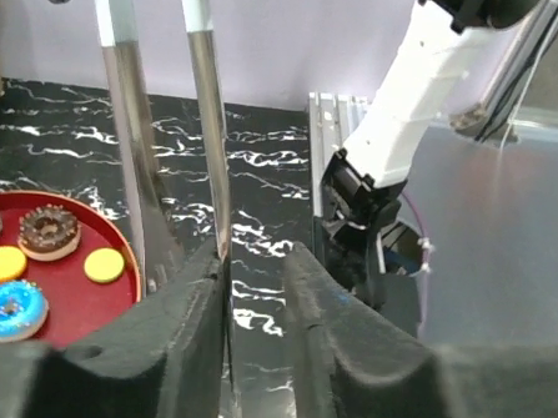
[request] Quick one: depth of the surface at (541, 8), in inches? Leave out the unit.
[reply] 29.3
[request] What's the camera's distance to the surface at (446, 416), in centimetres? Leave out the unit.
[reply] 3.8
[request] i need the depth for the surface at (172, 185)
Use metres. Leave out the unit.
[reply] 0.733
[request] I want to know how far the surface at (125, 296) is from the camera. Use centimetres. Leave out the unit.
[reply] 61.4
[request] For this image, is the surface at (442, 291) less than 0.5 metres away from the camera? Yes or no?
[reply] no
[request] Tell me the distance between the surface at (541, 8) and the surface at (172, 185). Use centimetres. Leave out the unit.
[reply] 56.6
